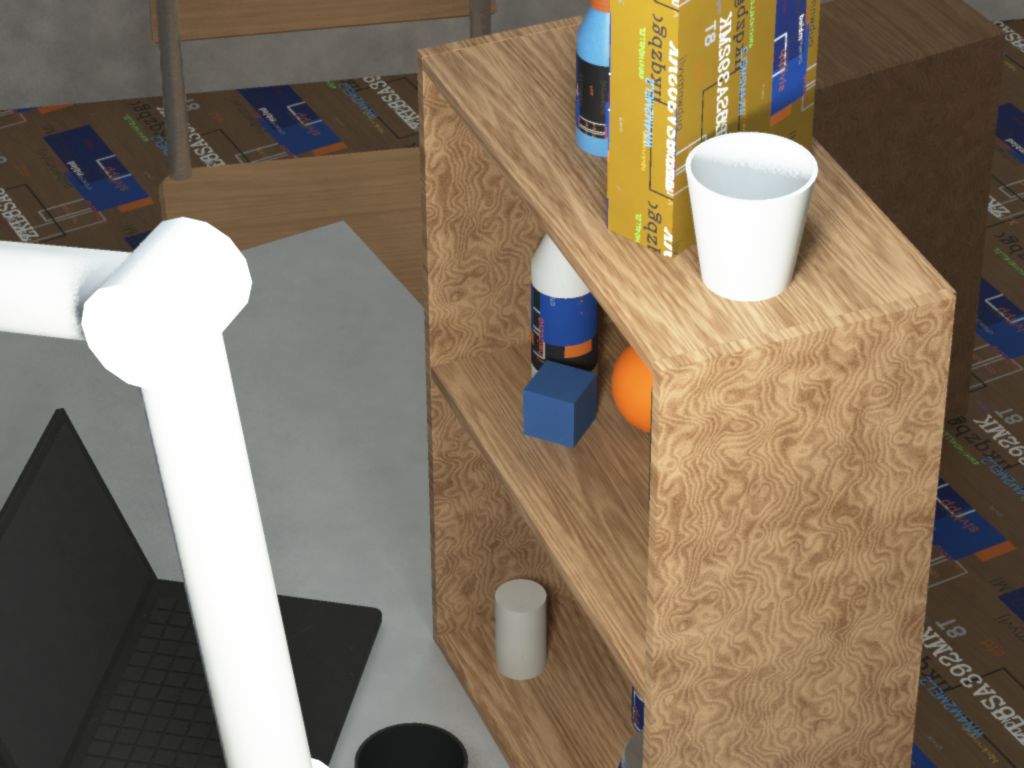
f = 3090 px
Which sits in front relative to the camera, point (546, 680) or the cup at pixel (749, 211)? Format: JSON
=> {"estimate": "cup at pixel (749, 211)"}
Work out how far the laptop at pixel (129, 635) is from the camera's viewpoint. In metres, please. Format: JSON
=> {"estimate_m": 2.69}
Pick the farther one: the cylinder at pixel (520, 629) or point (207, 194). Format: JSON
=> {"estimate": "point (207, 194)"}
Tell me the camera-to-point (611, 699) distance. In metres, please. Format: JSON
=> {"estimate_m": 2.62}
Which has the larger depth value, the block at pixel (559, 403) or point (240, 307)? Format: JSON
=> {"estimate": "block at pixel (559, 403)"}
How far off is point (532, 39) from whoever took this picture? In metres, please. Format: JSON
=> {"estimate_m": 2.37}
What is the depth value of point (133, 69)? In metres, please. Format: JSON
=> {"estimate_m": 4.86}
